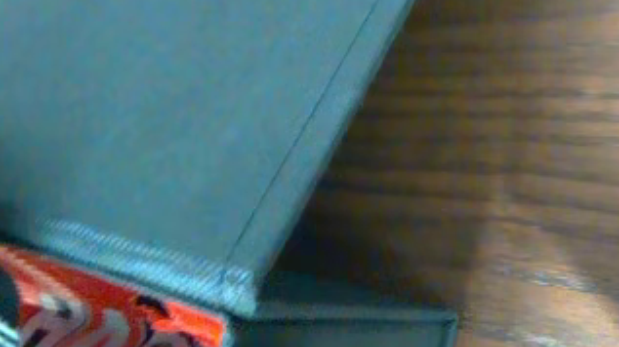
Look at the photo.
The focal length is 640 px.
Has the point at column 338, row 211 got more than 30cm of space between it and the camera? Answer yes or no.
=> no
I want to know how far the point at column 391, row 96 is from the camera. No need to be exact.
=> 17cm from the camera.
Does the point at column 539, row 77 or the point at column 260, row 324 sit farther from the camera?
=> The point at column 539, row 77.
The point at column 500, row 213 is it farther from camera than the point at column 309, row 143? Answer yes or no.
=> yes
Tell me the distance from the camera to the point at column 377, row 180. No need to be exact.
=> 17cm, roughly.
